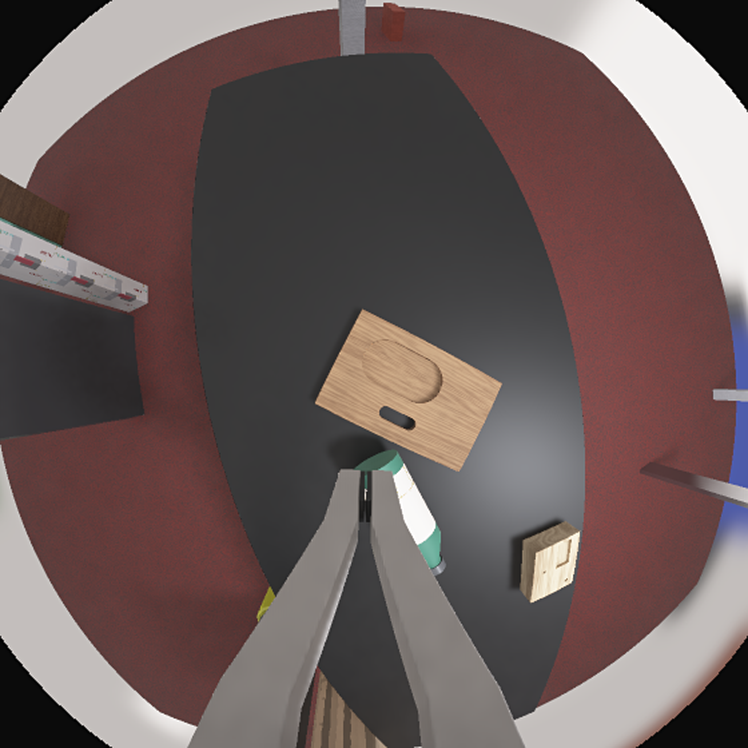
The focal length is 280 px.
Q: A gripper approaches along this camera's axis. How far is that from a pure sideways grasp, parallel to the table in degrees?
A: 88 deg
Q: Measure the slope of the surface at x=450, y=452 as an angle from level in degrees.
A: 0 deg
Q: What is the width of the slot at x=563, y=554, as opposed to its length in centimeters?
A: 2.6 centimeters
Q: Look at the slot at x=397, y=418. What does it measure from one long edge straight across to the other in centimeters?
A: 1.5 centimeters
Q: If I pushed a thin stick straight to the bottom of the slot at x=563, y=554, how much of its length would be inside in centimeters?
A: 0.6 centimeters
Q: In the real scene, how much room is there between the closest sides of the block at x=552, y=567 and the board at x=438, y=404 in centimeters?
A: 18.0 centimeters
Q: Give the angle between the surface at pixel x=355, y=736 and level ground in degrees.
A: 90 deg
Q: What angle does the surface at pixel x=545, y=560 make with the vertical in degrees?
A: 90 deg
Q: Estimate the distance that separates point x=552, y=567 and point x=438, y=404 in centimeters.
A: 32.2 centimeters
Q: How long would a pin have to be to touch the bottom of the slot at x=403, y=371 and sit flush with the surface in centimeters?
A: 0.7 centimeters
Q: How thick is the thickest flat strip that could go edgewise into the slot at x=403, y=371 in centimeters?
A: 5.3 centimeters
